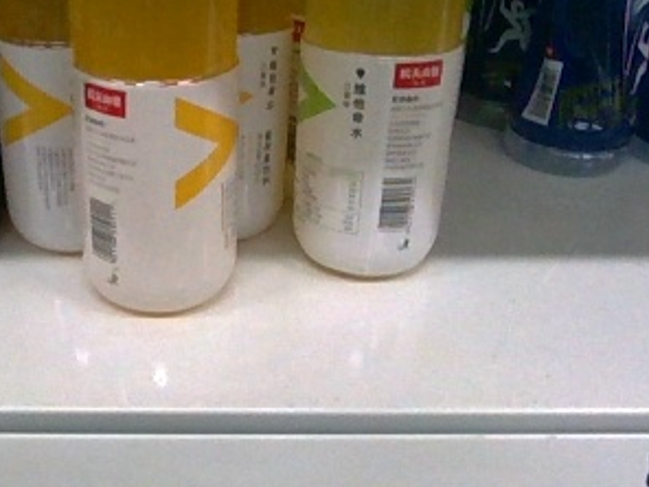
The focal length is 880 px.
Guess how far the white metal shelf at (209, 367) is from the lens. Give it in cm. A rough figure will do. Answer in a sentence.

The depth of the white metal shelf at (209, 367) is 33 cm.

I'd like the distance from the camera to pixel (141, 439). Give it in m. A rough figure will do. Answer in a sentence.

The estimated depth of pixel (141, 439) from the camera is 0.30 m.

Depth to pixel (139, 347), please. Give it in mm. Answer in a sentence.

Relative to the camera, pixel (139, 347) sits at a depth of 333 mm.

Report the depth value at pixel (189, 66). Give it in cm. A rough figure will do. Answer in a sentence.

In this image, the depth of pixel (189, 66) is roughly 31 cm.

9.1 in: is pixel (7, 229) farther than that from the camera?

Yes.

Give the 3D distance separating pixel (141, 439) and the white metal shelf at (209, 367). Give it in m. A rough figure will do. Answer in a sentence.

From pixel (141, 439) to the white metal shelf at (209, 367) it is 0.04 m.

